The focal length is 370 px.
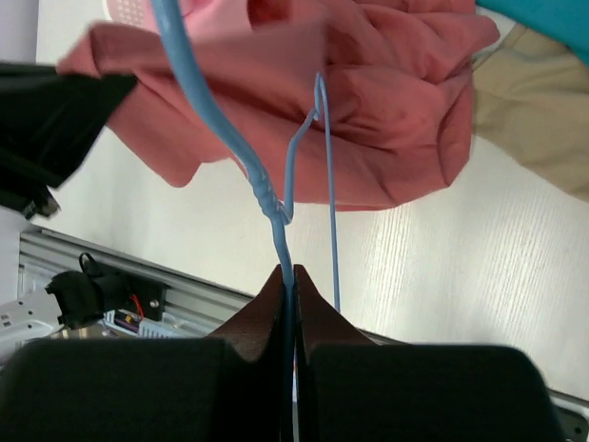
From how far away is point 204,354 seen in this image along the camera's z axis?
0.034m

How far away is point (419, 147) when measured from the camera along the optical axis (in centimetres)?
40.7

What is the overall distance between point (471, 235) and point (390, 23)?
10.50 inches

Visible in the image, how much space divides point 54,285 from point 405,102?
0.554m

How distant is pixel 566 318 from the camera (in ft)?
1.382

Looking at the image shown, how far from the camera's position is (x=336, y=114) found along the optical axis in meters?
0.385

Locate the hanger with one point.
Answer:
(225, 132)

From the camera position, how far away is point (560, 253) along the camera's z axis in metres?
0.419

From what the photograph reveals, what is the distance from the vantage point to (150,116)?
0.832ft

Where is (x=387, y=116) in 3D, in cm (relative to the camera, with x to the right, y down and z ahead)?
(9.8, -11.0, 39.2)

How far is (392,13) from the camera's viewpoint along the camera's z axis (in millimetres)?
411

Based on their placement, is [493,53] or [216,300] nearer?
[493,53]

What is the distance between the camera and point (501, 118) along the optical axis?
427mm

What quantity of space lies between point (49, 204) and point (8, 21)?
28.00 inches

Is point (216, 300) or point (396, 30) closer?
point (396, 30)

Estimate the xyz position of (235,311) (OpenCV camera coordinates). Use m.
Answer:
(-0.094, 0.144, 0.594)

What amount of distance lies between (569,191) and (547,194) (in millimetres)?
20

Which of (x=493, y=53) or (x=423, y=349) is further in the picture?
(x=493, y=53)

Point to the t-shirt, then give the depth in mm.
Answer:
(386, 114), 391 mm
